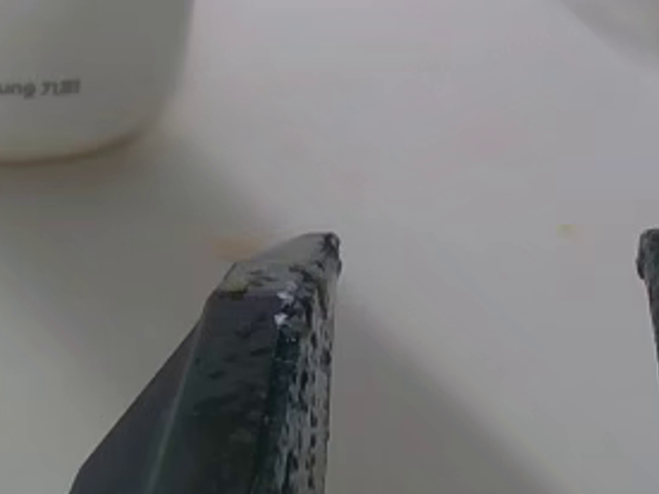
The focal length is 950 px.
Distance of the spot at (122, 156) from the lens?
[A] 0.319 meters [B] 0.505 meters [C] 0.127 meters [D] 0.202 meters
A
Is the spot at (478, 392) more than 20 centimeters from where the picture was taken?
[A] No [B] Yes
B
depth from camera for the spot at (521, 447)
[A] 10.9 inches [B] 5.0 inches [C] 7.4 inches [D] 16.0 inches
A
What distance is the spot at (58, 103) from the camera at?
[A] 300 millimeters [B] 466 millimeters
A
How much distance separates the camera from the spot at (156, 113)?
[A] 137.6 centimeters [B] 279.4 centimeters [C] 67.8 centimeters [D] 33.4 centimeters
D
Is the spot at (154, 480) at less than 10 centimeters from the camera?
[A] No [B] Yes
B
